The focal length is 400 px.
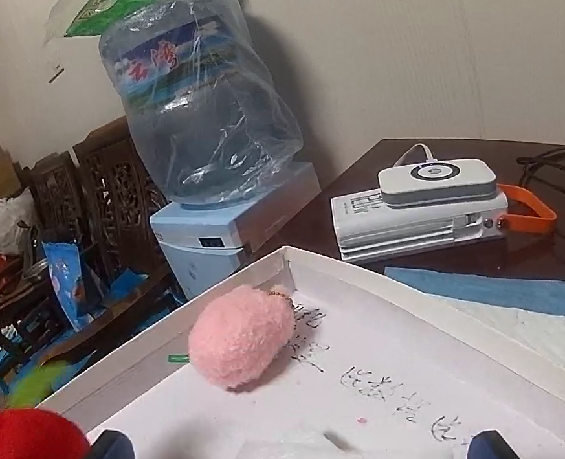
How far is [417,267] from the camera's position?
0.30 m

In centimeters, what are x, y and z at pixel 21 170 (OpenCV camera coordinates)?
(-143.6, -40.7, 186.6)

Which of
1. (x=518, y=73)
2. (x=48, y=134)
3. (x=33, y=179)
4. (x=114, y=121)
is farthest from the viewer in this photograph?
(x=33, y=179)

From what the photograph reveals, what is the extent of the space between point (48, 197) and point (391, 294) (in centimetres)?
182.0

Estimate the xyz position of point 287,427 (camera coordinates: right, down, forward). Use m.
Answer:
(0.002, 0.108, 0.201)

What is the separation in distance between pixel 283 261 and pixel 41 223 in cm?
192.8

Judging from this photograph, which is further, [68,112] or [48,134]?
[48,134]

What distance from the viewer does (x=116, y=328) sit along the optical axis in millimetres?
786

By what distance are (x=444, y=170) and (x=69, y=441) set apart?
0.33 metres

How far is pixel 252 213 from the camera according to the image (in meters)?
0.67

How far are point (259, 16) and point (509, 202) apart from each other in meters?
0.60

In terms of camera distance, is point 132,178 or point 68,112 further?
point 68,112

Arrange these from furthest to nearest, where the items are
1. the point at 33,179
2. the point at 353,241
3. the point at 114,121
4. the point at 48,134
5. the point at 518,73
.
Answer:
1. the point at 33,179
2. the point at 48,134
3. the point at 114,121
4. the point at 518,73
5. the point at 353,241

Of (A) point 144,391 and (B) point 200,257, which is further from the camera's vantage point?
(B) point 200,257

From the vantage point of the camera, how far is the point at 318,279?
28.8 cm

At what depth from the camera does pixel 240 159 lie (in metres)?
0.65

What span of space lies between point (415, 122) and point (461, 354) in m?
0.54

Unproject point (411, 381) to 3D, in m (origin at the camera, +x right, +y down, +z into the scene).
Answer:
(0.073, 0.083, 0.203)

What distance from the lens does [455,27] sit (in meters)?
0.52

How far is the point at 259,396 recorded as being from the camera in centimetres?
22.8

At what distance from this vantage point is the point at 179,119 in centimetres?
61.7

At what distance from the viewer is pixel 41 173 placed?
1.61 m

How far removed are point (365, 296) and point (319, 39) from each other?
579 millimetres
